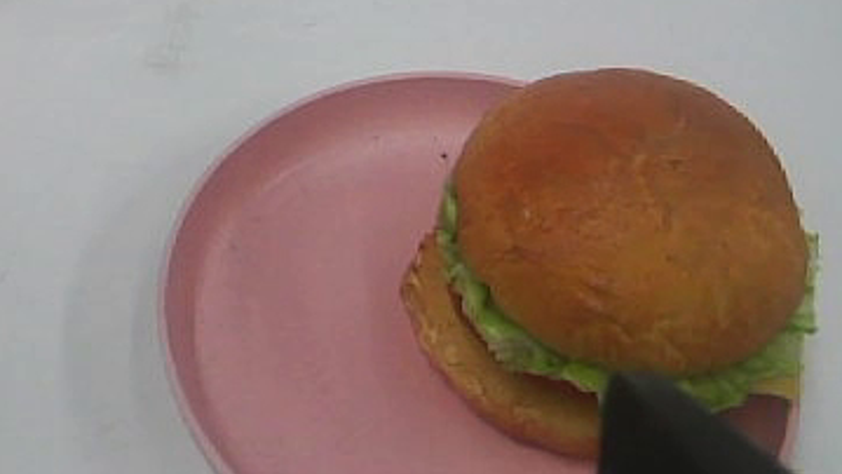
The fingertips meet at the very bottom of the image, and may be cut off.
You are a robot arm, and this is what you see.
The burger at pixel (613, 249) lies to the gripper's right.
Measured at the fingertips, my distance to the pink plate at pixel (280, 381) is 0.275 meters.
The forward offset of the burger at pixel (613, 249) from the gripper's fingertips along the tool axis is 0.181 meters.
